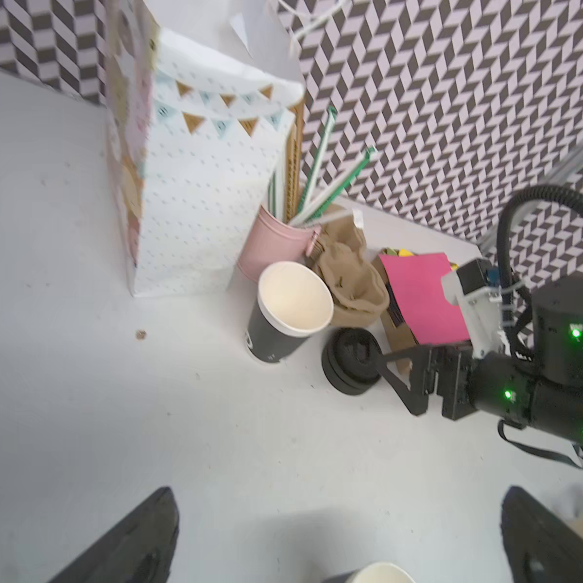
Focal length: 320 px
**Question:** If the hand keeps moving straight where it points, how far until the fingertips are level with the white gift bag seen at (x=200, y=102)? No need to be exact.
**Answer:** I'd say 0.23 metres.

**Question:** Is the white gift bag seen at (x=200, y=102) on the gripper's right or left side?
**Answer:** Left, judging by the image.

